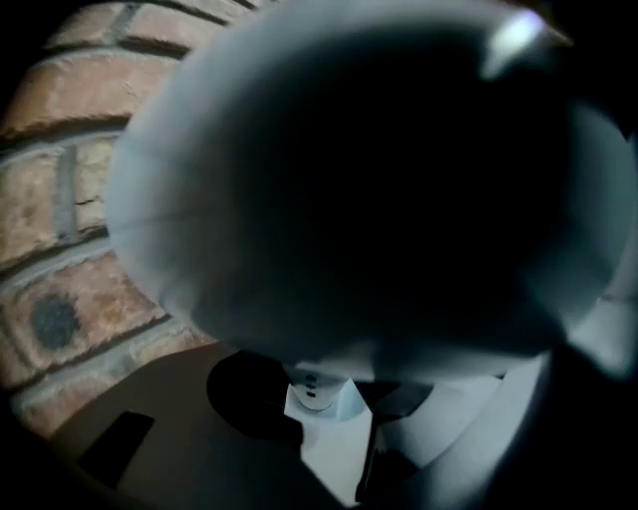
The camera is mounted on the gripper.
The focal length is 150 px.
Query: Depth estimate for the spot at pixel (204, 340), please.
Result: 89 mm
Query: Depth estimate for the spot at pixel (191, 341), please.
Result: 78 mm
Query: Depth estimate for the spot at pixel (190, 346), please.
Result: 77 mm
